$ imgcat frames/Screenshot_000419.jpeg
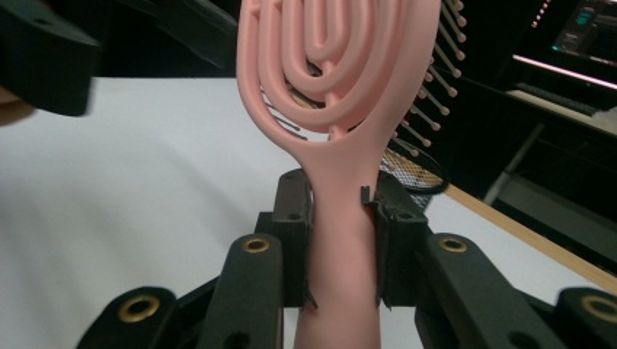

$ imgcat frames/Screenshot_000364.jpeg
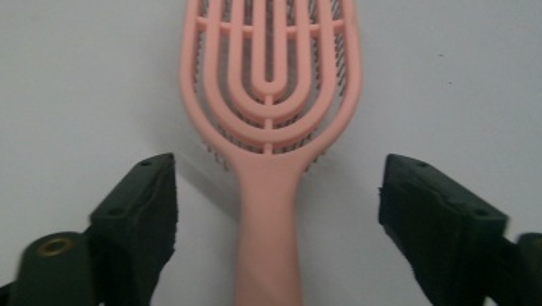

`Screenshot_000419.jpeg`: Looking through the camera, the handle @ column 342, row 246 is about three inches away.
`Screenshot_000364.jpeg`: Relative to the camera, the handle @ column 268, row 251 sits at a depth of four inches.
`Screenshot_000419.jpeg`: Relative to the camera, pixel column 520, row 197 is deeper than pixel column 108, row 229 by fifty-two inches.
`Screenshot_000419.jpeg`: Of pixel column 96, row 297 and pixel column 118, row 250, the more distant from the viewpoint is pixel column 118, row 250.
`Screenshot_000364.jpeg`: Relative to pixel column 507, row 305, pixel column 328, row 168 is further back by four inches.
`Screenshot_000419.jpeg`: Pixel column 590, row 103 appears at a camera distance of fifty inches.
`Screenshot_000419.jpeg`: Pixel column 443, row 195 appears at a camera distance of seventeen inches.
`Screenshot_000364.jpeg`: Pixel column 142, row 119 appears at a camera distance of six inches.
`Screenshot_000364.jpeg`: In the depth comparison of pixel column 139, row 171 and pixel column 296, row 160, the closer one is pixel column 139, row 171.
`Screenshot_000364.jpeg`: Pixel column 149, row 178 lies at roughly three inches from the camera.
